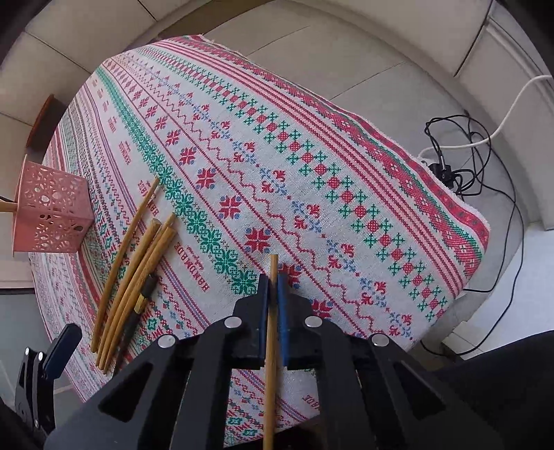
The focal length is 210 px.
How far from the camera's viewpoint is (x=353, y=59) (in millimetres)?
390

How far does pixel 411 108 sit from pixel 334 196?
44.2 cm

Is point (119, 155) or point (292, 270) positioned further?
point (119, 155)

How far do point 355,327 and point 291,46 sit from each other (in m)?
0.649

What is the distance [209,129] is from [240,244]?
0.090 m

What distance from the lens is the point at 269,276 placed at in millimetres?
125

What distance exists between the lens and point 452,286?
0.098m

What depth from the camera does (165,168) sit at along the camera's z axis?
0.152 meters

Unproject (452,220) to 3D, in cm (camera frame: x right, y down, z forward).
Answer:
(12.5, -0.6, 11.0)

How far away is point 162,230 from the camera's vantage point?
14.3 centimetres

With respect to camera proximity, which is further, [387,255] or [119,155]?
[119,155]

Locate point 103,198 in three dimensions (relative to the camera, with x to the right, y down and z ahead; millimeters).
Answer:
(-179, -32, 171)

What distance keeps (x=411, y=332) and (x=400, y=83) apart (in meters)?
0.541

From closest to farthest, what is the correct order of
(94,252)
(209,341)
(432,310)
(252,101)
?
1. (209,341)
2. (432,310)
3. (252,101)
4. (94,252)

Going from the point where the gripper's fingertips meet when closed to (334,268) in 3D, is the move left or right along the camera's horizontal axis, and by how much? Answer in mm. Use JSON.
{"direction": "right", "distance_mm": 34}

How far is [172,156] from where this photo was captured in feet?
0.497

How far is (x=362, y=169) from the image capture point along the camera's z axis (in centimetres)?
11.6

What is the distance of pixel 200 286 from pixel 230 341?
75 millimetres

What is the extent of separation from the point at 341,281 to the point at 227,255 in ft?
0.236

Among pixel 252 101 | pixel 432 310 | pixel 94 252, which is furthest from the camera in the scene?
pixel 94 252

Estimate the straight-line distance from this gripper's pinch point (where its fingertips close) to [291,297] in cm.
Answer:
3.5

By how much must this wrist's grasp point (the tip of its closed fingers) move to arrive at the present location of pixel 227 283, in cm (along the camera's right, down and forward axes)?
(-3.1, -0.1, 0.2)

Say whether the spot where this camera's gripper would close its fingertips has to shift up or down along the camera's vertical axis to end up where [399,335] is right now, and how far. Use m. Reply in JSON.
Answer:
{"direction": "down", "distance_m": 0.030}

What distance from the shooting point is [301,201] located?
12.4 cm

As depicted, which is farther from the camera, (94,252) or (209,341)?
(94,252)

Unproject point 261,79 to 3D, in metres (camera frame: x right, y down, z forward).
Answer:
(-0.010, -0.120, 0.141)

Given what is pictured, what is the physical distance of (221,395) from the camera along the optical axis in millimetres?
45
